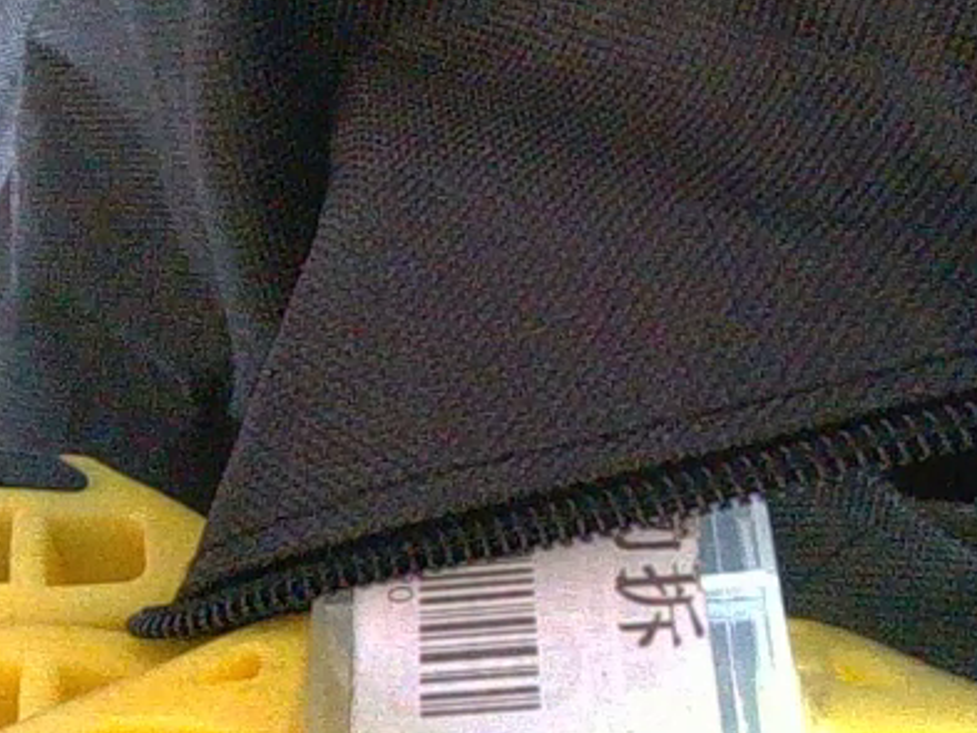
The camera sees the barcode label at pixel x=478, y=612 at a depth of 8.3 centimetres.
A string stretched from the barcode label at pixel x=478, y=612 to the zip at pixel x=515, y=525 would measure 0.8 centimetres.
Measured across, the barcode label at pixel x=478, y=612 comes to 1.0 centimetres.
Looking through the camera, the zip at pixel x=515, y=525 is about 8.5 centimetres away.
